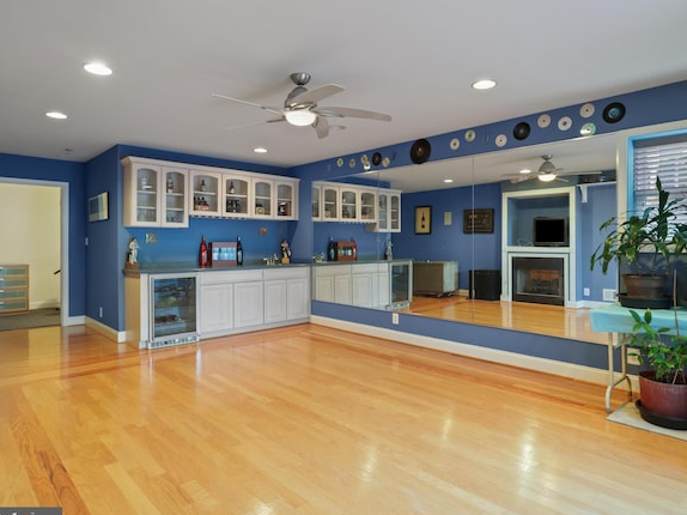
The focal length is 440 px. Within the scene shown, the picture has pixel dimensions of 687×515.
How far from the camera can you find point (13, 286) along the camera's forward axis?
7.49 m

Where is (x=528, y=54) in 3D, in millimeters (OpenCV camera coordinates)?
(1175, -1288, 2732)

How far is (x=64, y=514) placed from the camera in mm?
1943

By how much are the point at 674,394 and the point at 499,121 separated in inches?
106

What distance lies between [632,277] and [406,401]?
1880 mm

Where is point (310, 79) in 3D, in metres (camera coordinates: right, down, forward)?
(-0.24, -1.29, 3.15)

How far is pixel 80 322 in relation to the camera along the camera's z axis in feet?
21.2

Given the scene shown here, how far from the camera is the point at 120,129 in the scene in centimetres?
455

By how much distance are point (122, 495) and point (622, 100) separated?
425cm

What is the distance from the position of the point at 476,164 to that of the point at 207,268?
11.1 ft

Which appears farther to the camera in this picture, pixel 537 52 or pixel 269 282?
pixel 269 282

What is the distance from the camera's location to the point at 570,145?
12.4 feet

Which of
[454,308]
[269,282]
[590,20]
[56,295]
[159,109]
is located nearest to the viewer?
[590,20]

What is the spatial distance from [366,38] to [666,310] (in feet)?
8.90

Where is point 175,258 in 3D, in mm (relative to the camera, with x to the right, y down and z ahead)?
(-2207, 6, 5791)

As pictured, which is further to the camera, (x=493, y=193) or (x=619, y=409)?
(x=493, y=193)

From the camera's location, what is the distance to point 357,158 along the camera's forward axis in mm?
5703

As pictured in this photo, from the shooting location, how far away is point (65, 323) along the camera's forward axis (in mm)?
6318

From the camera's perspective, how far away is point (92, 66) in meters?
2.92

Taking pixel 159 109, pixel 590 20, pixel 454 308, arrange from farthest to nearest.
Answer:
pixel 454 308, pixel 159 109, pixel 590 20

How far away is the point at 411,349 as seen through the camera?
4.88 m

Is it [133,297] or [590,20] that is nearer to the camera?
[590,20]

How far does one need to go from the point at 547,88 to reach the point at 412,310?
278 cm
